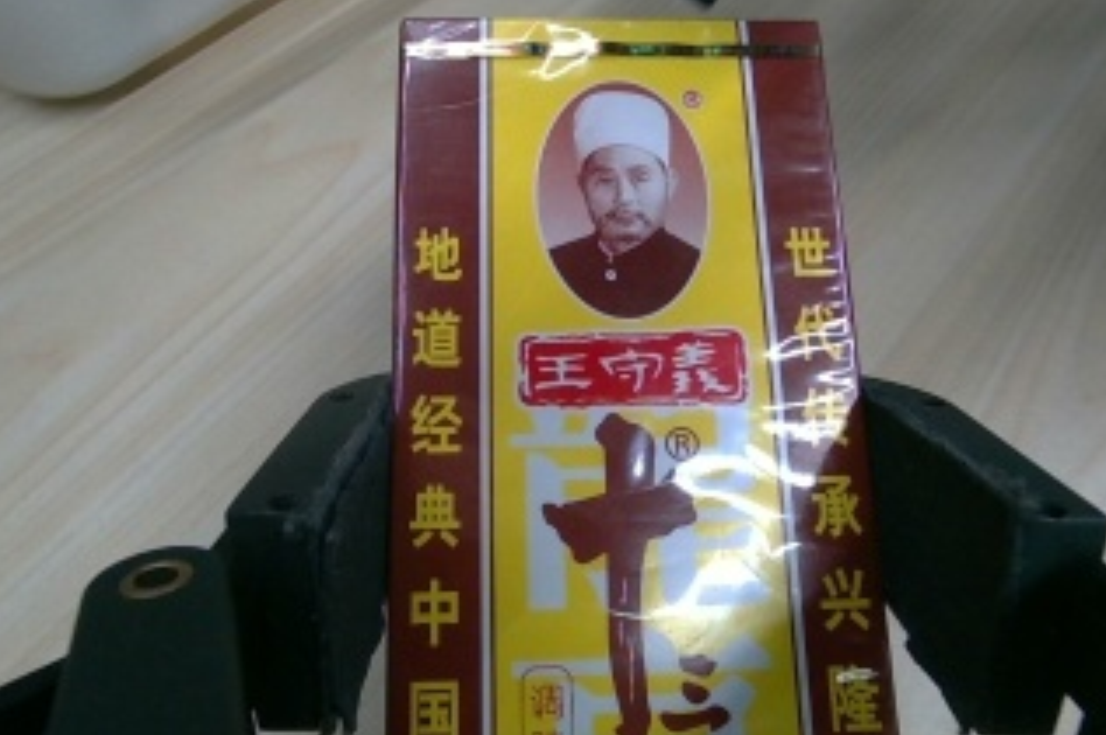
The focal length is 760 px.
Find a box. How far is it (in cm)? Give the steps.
Position in the image: (638, 656)
Endpoints: (397, 411), (859, 411)
Size in the image = 859 - 397 = 462 px
Real size ≈ 5.0 cm
Depth = focal length × real size / size in the image = 760 × 5.0 / 462 = 8.2 cm
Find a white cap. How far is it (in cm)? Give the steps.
Position in the image: (617, 117)
Endpoints: (575, 127), (666, 127)
Size in the image = 666 - 575 = 91 px
Real size ≈ 1.1 cm
Depth = focal length × real size / size in the image = 760 × 1.1 / 91 = 9.2 cm
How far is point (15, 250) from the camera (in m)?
0.172
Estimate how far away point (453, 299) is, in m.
0.084
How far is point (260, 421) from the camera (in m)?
0.154
